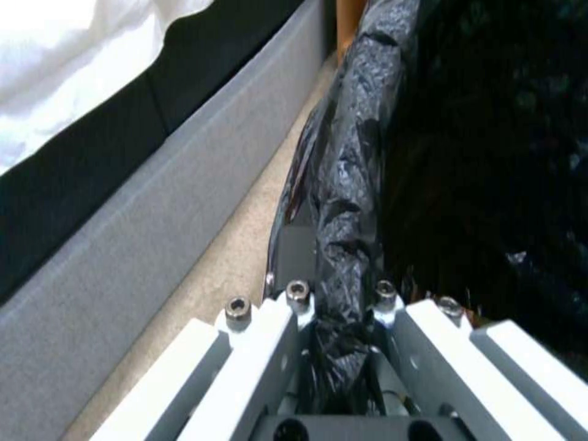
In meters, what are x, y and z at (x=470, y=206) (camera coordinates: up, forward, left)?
(0.008, 0.217, -0.127)

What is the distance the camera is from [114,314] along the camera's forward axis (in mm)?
454

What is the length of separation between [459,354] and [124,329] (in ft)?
1.712

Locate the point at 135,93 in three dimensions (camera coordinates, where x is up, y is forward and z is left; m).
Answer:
(0.146, 0.453, 0.245)

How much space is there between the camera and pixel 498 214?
0.211m

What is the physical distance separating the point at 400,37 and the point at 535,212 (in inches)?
5.79

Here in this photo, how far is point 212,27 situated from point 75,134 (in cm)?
30.4

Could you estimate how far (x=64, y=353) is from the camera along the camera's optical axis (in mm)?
396

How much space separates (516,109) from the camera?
0.180 metres

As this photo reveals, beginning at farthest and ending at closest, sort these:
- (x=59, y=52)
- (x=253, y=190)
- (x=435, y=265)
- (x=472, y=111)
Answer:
(x=253, y=190) > (x=59, y=52) > (x=435, y=265) > (x=472, y=111)

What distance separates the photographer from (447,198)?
21.7 centimetres

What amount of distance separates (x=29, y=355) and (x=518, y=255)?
51.6 cm

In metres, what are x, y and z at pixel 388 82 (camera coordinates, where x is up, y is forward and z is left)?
(0.041, 0.118, -0.036)

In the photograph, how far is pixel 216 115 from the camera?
0.583m

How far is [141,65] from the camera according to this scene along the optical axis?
37.3 centimetres

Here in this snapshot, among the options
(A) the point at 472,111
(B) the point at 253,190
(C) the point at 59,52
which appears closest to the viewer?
(A) the point at 472,111

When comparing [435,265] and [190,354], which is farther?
[435,265]

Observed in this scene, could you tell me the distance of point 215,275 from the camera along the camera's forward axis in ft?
1.890

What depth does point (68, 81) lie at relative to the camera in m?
0.313

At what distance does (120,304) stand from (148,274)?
55 mm

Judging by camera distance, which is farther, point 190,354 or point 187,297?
point 187,297

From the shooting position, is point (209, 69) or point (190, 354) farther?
point (209, 69)

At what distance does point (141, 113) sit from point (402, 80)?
1.499 feet
